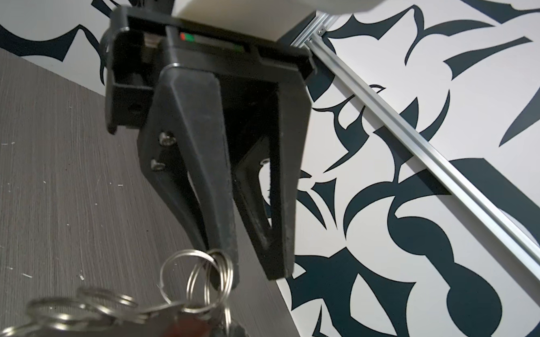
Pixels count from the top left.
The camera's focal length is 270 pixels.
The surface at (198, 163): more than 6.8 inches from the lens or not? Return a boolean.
false
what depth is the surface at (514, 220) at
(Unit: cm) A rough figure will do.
51 centimetres
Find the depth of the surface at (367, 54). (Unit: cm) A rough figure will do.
72 centimetres
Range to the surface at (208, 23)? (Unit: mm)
120 millimetres
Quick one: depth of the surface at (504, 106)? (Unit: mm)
556 millimetres
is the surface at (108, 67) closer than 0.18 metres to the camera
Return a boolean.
true
